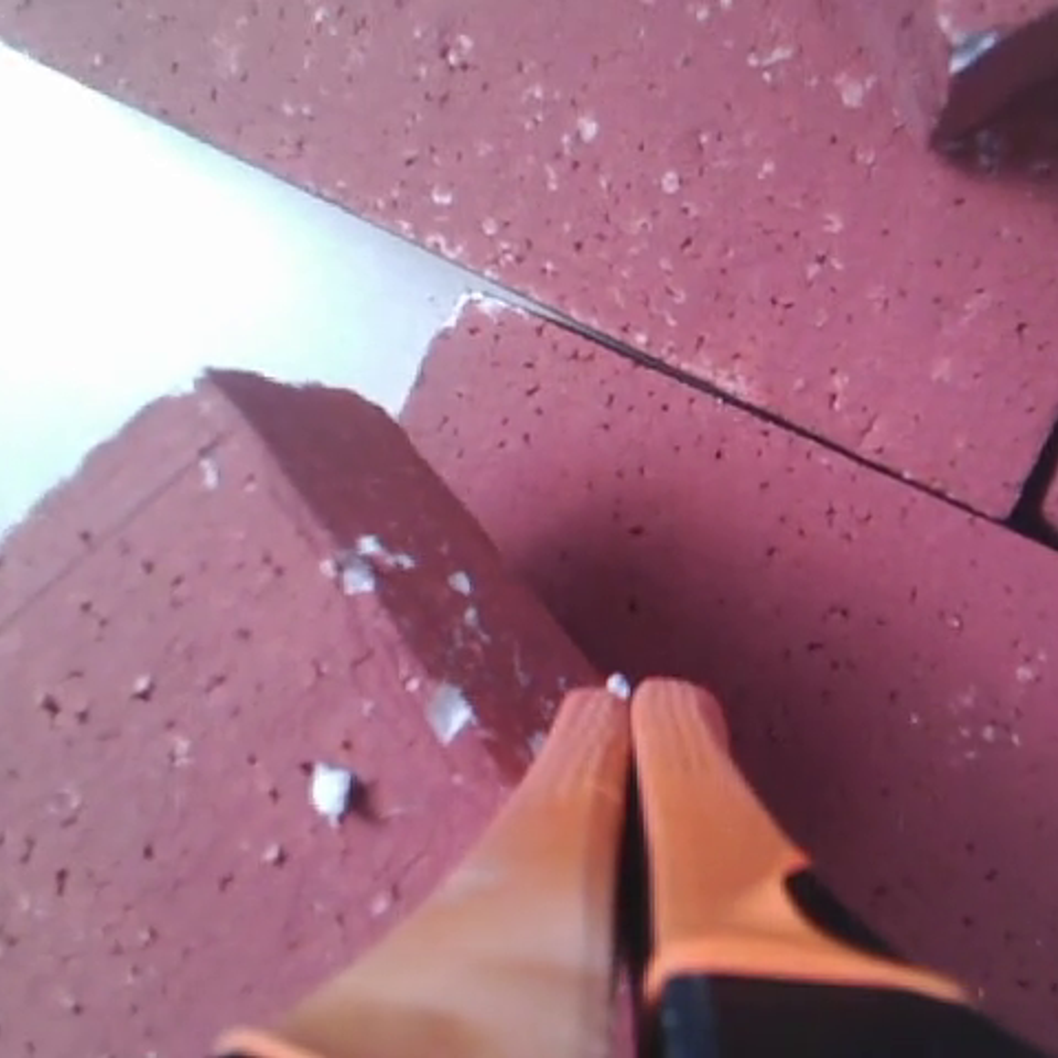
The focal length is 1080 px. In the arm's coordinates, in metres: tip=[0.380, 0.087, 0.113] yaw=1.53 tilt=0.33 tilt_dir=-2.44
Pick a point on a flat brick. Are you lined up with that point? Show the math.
Flat brick: at (929, 726)
Spot straight below the gripper: (732, 606)
Gap right in the picture ≈ 0.037 m
Gap up in the picture ≈ -0.020 m
Picture right, in the arm's axes = (cos(yaw), sin(yaw)) = (cos(1.53), sin(1.53)) = (0.041, 0.999)
Picture up, in the arm's axes = (-sin(yaw), cos(yaw)) = (-0.999, 0.041)
Move = gap right · picture right + gap up · picture up = 0.037 · (0.041, 0.999) + (-0.020) · (-0.999, 0.041) = (0.021, 0.036) m
New position = tip + move = (0.380, 0.087) + (0.021, 0.036) = (0.401, 0.123) m
Length of the move = √(0.021² + 0.036²) = 0.042 m
Lined up (within 0.02 m)? 0.042 ≥ 0.02, so no
